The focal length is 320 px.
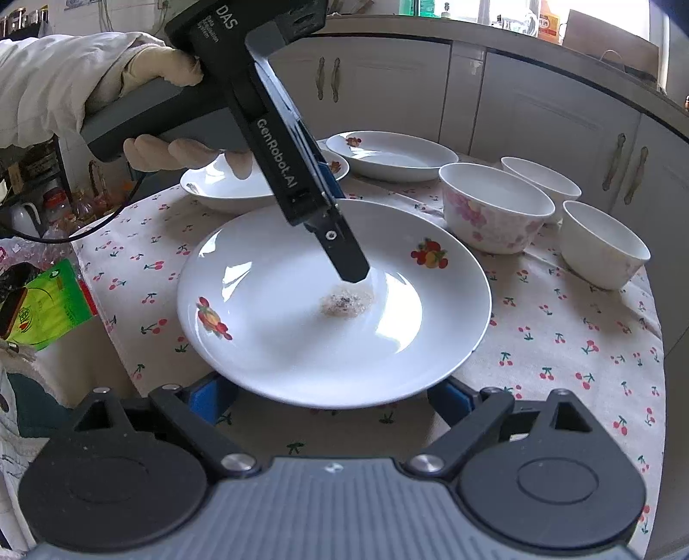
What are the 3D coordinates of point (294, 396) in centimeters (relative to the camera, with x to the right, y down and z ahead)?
(-1.4, 3.6, 10.9)

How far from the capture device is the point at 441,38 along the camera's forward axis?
20.89 inches

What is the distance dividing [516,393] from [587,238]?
164mm

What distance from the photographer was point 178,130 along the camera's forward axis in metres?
0.16

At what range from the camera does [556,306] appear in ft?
0.69

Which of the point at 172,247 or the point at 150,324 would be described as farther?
the point at 172,247

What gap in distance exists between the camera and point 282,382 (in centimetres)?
13.0

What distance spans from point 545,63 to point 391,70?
40.3 cm

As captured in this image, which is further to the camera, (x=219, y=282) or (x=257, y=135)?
(x=219, y=282)

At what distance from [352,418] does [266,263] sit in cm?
10.3

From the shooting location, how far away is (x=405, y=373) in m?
0.14

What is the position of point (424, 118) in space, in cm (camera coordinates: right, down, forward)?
(23.5, -45.2, 70.8)

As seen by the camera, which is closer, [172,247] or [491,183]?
[172,247]

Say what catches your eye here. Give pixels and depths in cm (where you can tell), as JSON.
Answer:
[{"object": "cherry-print tablecloth", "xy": [559, 344], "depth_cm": 17.9}, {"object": "plate", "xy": [301, 344], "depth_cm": 15.6}, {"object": "green packet", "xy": [48, 305]}, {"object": "cherry-print cloth", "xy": [559, 366], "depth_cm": 16.5}]

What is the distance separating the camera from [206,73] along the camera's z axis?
135mm

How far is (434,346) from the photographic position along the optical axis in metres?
0.14

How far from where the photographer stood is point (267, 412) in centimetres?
14.3

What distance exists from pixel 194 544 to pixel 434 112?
860mm
